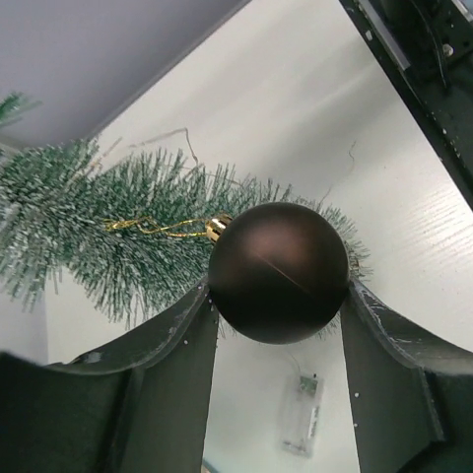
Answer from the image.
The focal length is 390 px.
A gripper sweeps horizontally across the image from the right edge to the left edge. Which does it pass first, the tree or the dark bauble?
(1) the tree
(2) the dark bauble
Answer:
2
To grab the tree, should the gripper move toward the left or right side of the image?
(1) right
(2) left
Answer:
2
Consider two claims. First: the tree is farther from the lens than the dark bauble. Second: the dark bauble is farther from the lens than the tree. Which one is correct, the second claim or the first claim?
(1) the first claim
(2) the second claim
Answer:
1
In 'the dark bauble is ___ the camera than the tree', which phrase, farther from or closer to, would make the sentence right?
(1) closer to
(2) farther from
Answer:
1
